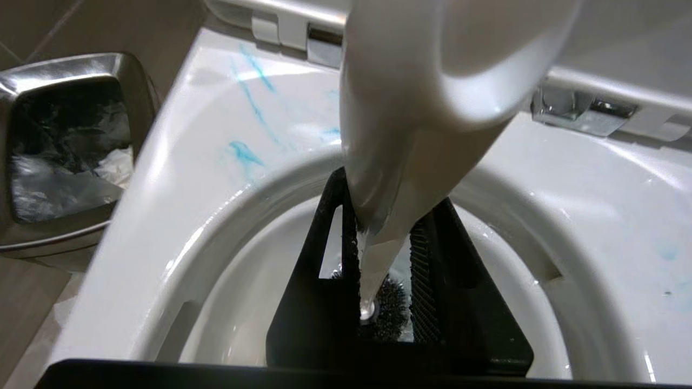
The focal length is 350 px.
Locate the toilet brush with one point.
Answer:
(378, 259)

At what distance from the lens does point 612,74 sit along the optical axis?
0.213 metres

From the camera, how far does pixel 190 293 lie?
8.70 inches

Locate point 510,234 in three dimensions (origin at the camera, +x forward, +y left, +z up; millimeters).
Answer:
(283, -133, -32)

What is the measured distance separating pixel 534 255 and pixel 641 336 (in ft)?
0.275

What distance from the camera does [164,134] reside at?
233 mm

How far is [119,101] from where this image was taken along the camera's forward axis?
0.444 metres

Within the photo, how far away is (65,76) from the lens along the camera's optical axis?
15.63 inches

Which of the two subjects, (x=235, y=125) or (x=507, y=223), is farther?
(x=507, y=223)

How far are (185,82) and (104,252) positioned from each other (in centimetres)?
12.7

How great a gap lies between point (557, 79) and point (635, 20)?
46mm

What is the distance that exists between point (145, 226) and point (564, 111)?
0.289 m

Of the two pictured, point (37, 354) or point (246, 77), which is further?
point (37, 354)

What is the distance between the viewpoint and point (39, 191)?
14.44 inches

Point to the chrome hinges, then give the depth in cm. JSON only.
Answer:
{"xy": [581, 110], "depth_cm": 24.2}

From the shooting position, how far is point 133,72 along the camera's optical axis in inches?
15.90

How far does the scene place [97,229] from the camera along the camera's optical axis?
0.331 m

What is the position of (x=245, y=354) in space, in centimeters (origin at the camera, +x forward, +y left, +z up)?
(28.5, 8.3, -13.2)

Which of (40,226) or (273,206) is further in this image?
(40,226)
